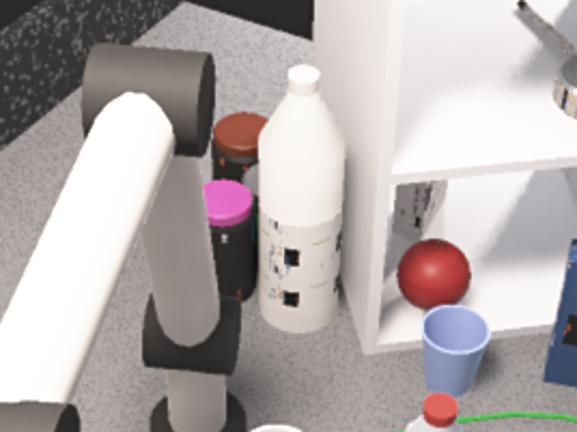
The direct distance between the bottle @ <300, 209> and the cup @ <455, 336> works out to 0.22 meters.
Looking through the camera, the cup @ <455, 336> is about 1.32 meters away.
Between the bottle @ <300, 209> and the spot at pixel <119, 72>, the more distant from the lens is the bottle @ <300, 209>.
